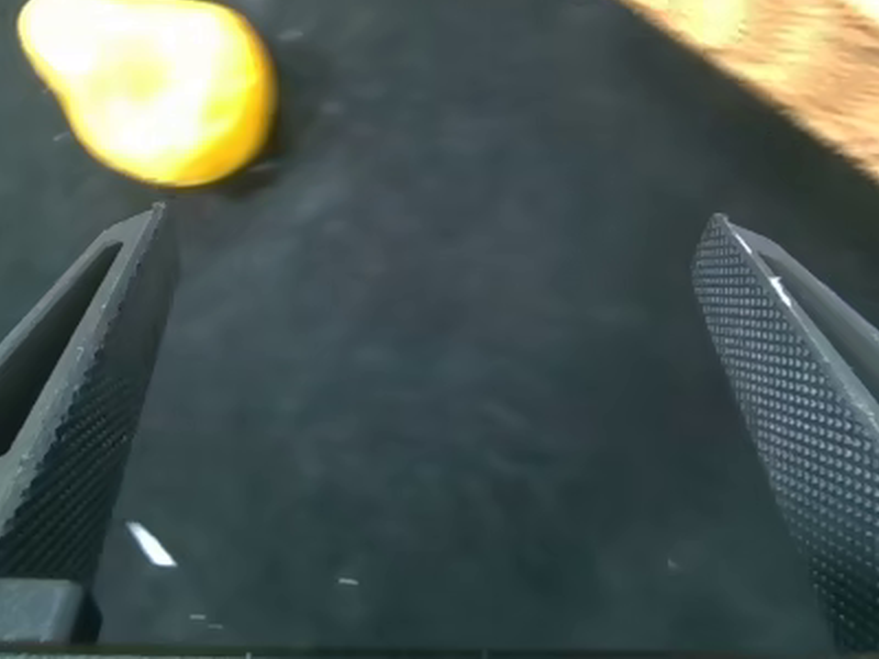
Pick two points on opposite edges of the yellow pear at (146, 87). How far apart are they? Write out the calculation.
Actual size ~ 8.0 cm
Endpoints: (37, 72), (272, 105)
Size in pixels = sqrt((272 - 37)**2 + (105 - 72)**2) = 237 px
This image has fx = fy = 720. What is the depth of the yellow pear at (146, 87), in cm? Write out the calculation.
Distance = focal length * actual size / size in pixels = 720 * 8.0 / 237 = 24.3 cm
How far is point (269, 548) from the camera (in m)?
0.254
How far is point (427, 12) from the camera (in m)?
0.286
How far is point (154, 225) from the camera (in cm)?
11.6
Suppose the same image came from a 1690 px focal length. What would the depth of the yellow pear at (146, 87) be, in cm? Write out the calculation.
Distance = focal length * actual size / size in pixels = 1690 * 8.0 / 237 = 57.0 cm
